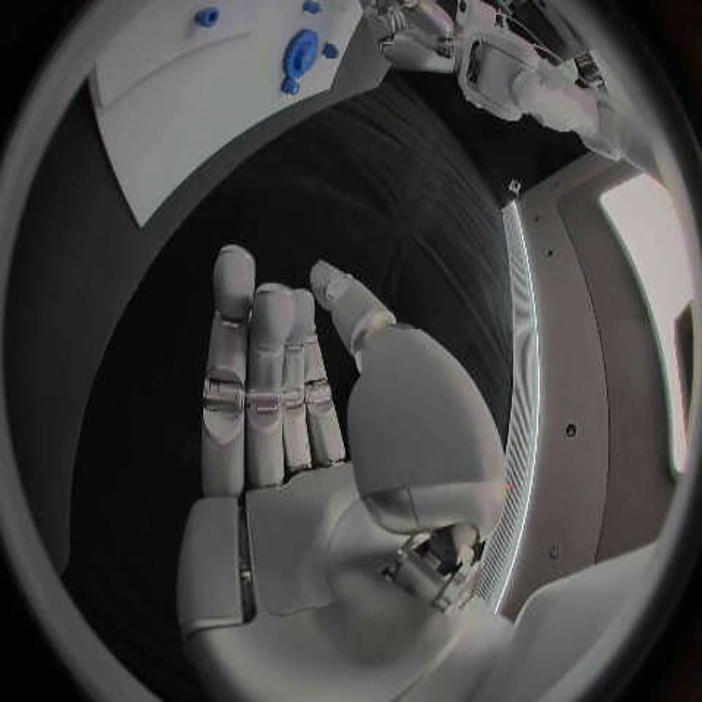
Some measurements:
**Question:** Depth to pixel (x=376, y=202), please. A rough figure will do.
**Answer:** 0.87 m

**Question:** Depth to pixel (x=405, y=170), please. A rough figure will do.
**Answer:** 1.04 m

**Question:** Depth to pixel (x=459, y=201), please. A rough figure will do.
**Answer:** 1.33 m

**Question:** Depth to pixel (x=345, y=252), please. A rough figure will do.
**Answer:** 0.74 m

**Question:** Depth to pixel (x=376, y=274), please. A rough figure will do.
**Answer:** 0.79 m

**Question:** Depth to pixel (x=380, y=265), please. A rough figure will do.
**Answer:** 0.81 m

